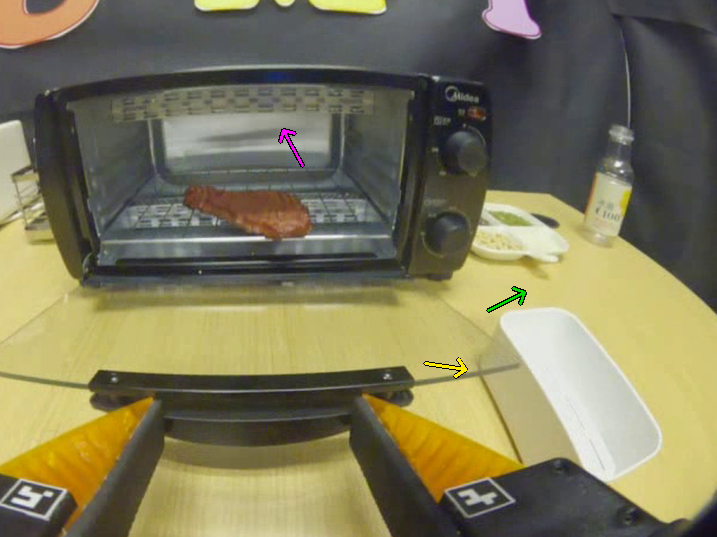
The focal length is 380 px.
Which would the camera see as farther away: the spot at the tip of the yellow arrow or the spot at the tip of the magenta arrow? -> the spot at the tip of the magenta arrow
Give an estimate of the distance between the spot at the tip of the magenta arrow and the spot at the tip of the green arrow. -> approx. 35.6 cm
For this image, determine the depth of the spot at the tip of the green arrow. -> approx. 35.0 cm
